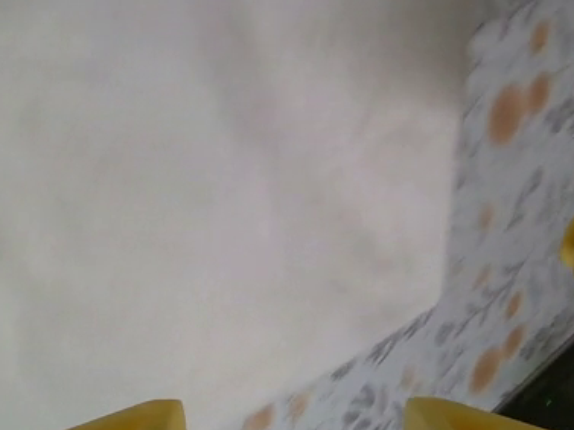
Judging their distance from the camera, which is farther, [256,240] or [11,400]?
[256,240]

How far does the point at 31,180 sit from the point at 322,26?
0.122 metres

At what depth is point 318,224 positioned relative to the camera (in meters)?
0.264

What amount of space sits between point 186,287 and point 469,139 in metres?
0.207

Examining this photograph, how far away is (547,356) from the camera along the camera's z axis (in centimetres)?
54.0

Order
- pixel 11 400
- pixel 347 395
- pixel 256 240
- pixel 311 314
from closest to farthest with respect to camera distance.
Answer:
pixel 11 400
pixel 256 240
pixel 311 314
pixel 347 395

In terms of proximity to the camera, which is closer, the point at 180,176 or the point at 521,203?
the point at 180,176

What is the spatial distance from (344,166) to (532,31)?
0.187 meters

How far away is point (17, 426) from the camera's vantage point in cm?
19.5

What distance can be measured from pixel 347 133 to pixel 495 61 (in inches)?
5.65

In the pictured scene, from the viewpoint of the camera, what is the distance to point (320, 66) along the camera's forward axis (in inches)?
9.20

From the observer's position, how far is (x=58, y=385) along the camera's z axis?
19.9 centimetres

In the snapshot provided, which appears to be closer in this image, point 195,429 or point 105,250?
point 105,250

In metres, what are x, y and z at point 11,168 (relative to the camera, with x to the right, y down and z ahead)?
(-0.079, -0.013, 0.169)

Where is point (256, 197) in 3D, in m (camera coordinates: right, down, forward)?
(-0.012, -0.007, 0.234)

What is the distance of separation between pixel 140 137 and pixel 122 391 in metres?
0.095

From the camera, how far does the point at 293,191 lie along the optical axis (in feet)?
0.809

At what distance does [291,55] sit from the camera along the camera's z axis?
222 millimetres

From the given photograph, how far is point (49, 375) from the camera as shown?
196 mm

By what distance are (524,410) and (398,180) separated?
331 millimetres

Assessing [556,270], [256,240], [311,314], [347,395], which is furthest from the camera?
[556,270]

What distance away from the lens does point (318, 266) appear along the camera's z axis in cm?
27.2

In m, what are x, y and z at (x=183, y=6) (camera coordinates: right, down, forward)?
(-0.033, -0.066, 0.187)
